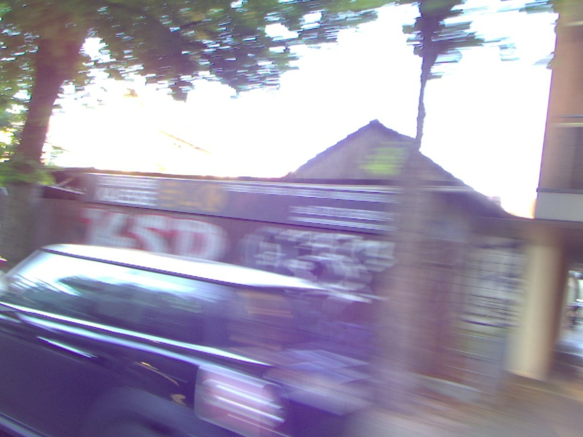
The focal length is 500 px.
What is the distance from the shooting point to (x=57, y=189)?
67.4 feet

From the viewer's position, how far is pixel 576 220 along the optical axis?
24.2 ft

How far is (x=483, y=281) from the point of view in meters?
8.81

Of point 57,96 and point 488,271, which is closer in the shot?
point 488,271

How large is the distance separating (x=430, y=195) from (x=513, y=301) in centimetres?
408

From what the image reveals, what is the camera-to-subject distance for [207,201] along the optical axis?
8.38 metres

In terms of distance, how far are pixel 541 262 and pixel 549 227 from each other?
58cm

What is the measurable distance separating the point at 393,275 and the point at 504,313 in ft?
14.0

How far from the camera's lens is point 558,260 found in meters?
10.1

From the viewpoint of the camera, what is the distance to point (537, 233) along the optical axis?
8.34 metres

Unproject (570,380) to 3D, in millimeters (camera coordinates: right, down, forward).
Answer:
(4873, 2720, 8426)

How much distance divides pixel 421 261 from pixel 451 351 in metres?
1.32

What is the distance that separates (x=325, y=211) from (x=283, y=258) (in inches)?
37.2

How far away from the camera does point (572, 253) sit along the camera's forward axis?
1246cm

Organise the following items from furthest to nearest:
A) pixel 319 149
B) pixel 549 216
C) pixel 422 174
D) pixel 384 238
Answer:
pixel 319 149
pixel 549 216
pixel 384 238
pixel 422 174

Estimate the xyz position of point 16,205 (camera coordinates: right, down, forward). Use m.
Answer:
(-5.49, -0.24, 10.04)

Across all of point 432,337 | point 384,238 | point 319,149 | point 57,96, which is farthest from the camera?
point 319,149

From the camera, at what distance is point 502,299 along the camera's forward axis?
861 cm

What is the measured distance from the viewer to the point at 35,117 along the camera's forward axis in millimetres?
10418

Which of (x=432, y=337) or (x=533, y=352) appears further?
(x=533, y=352)

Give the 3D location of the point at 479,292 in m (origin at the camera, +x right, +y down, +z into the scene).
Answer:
(3.40, 1.29, 8.83)

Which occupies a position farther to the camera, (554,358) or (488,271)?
(554,358)

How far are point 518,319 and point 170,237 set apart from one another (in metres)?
6.18
